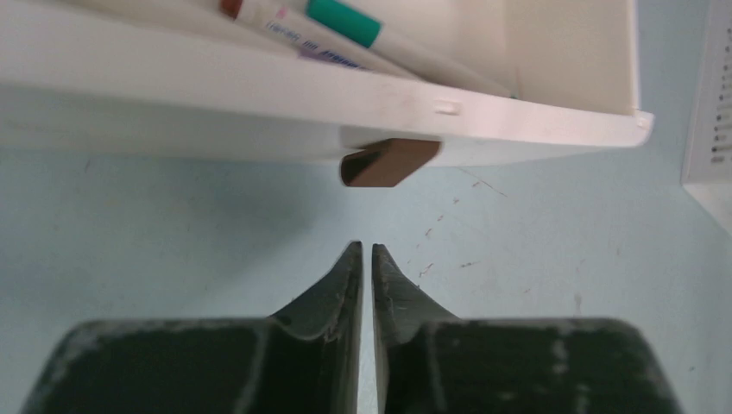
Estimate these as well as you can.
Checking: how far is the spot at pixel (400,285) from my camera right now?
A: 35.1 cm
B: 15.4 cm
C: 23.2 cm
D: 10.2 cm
D
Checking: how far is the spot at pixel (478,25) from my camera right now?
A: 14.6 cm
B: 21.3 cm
B
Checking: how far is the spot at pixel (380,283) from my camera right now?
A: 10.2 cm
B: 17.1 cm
A
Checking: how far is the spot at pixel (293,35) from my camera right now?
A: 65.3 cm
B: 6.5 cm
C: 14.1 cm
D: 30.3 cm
C
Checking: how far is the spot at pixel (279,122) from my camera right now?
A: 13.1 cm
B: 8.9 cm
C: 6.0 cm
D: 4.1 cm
B
